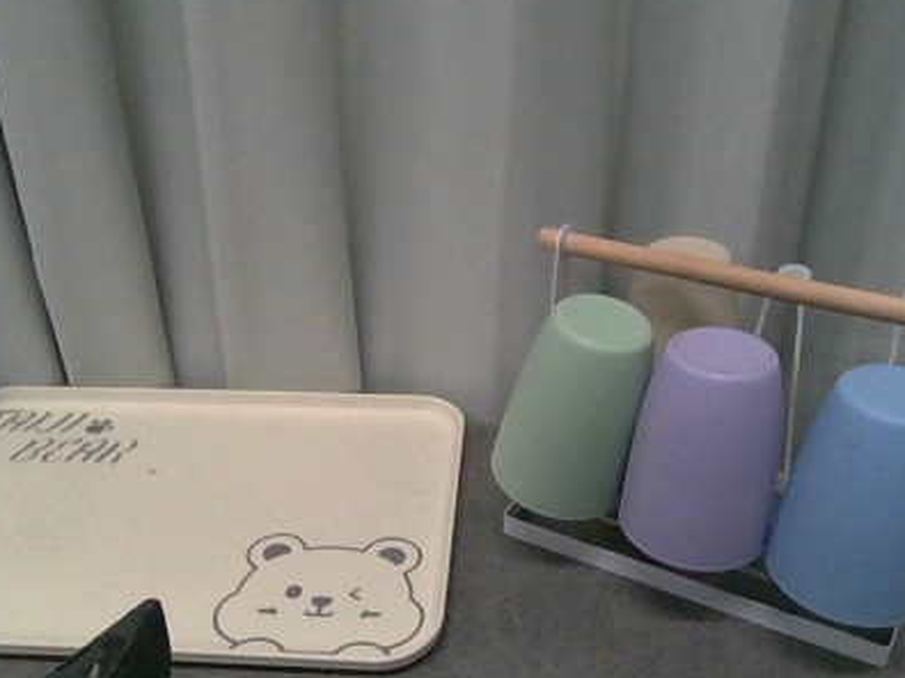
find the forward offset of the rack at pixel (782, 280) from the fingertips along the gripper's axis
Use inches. 15.3 inches
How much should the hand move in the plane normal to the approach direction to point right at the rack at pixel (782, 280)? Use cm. 17.0 centimetres to the right / 11.2 centimetres down
